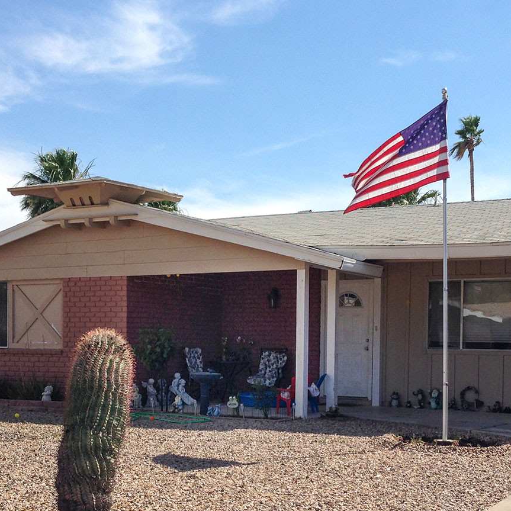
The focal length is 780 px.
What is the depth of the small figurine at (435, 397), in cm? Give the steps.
Edge pixels: (435, 388), (434, 409)
Physical span ≈ 34.6 cm
Apparent span = √((435 - 434)² + (409 - 388)²) = 21 px
Depth = focal length × physical span / apparent span = 780 × 34.6 / 21 = 1285.1 cm
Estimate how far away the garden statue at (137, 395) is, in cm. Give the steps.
Edge pixels: (136, 385), (136, 409)
Physical span ≈ 39.0 cm
Apparent span = 409 - 385 = 24 px
Depth = focal length × physical span / apparent span = 780 × 39.0 / 24 = 1267.5 cm
